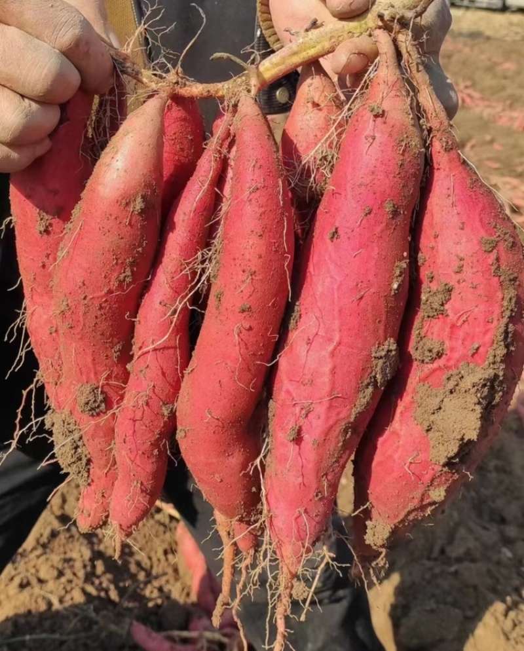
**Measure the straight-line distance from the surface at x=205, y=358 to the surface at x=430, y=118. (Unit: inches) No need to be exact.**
~6in

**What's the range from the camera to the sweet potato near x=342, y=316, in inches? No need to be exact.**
~17in

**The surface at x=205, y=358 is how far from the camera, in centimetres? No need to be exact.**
~44cm

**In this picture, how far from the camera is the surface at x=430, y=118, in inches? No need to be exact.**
~17in

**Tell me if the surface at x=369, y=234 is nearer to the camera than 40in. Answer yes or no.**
Yes

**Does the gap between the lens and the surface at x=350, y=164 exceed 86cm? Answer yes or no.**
No

